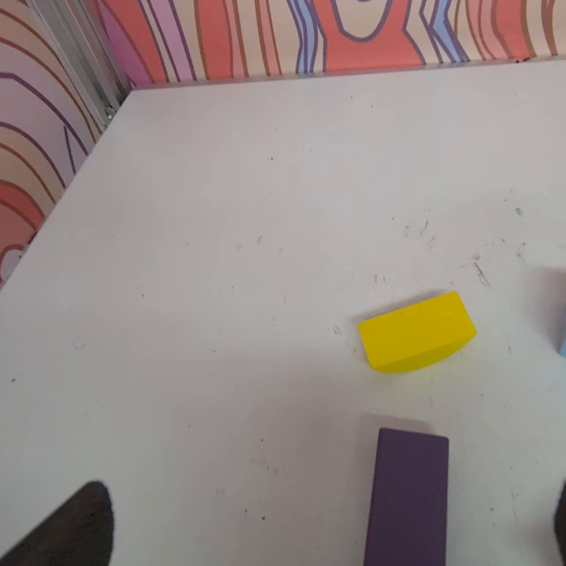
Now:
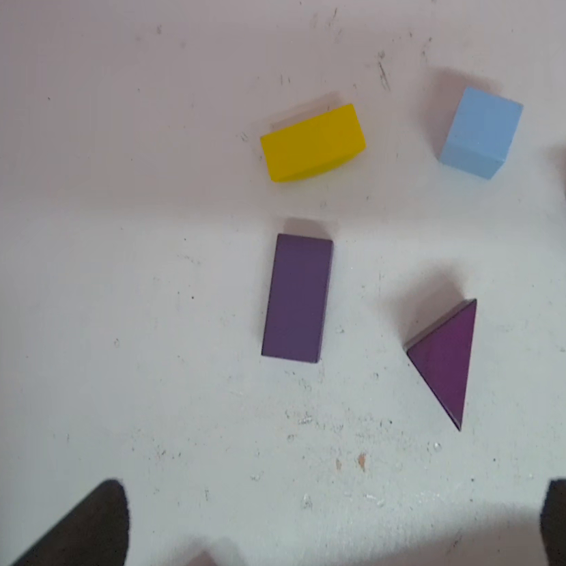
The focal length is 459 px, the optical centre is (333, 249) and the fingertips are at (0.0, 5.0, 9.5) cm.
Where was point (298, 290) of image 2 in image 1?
[408, 509]
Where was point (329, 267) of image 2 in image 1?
[446, 479]
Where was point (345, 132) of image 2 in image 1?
[453, 318]
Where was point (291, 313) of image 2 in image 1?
[401, 544]
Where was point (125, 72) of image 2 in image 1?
[221, 273]
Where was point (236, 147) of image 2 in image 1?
[327, 340]
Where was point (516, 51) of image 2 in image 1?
out of view
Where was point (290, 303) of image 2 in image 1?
[398, 529]
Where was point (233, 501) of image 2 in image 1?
out of view
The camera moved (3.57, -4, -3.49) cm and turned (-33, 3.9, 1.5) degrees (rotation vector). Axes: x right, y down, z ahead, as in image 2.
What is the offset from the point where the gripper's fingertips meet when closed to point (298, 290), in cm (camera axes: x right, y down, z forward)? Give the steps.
In image 1: (408, 509)
Lens distortion: small
Corrected for the turn = (408, 509) rotated by (33, -3.9, -1.5) degrees = (371, 219)
Parallax in x = 371 − 298 = 73 px
Pixels from centre = 371 − 333 = 38 px
Depth = (focal length × move right − pixels from centre × move ahead) ÷ parallax = (459 × 3.57 − 38 × (-3.49)) ÷ 73 = (1638.63 − (-132.62)) ÷ 73 = 1771.25 ÷ 73 = 24.3 cm
Right of the camera ≈ -1.9 cm
Down from the camera ≈ 2.0 cm
From the fingertips = (right, down, depth) − fingertips = (-1.9, 2.0, 24.3) − (0.0, 5.0, 9.5) = (-1.9, -3.0, 14.8) cm
Between the fingers? no
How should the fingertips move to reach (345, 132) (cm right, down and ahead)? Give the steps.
In image 1: (453, 318)
Lens distortion: small, but non-square pixels can throw off triangulation
Depth by eye ≈ 24.4 cm
Right of the camera ≈ 0.6 cm
Down from the camera ≈ -5.8 cm
From the fingertips = (right, down, depth) − fingertips = (0.6, -5.8, 24.4) − (0.0, 5.0, 9.5) = (0.6, -10.8, 14.9) cm
Between the fingers? no
